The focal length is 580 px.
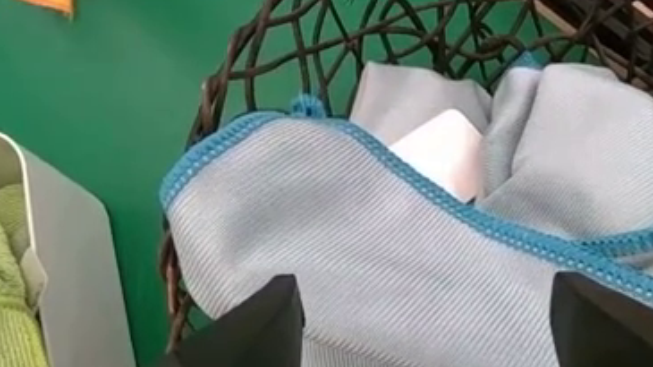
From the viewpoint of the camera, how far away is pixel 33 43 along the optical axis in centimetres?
39.6

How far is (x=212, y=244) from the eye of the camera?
161mm

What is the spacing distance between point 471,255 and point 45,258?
0.613 ft

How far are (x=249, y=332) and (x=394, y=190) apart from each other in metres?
0.094

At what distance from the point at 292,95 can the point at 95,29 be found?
0.143m

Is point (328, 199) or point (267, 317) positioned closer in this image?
point (267, 317)

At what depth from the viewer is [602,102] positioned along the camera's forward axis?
0.188 m

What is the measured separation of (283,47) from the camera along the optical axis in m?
0.360

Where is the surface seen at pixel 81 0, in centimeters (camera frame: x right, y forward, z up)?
(-16.0, 39.9, 11.9)

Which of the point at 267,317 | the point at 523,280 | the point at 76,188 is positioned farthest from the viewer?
the point at 76,188

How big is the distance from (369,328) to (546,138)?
8.8 centimetres

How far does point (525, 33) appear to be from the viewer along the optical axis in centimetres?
33.8

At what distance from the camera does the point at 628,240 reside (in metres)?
0.150

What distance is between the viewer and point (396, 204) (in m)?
0.165

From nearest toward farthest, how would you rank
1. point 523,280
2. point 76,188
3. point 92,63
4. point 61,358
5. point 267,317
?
1. point 267,317
2. point 523,280
3. point 61,358
4. point 76,188
5. point 92,63

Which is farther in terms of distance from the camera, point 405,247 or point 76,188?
point 76,188

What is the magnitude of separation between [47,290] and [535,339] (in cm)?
19.7

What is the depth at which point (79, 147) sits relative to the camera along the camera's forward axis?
1.205 feet

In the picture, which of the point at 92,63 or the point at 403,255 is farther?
the point at 92,63

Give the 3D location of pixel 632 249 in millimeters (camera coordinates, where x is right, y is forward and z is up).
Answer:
(83, 150, -18)

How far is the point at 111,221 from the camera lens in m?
0.347

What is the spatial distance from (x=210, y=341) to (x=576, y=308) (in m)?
0.057

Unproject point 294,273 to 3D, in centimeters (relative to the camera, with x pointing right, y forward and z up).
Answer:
(-0.9, 16.1, -2.5)
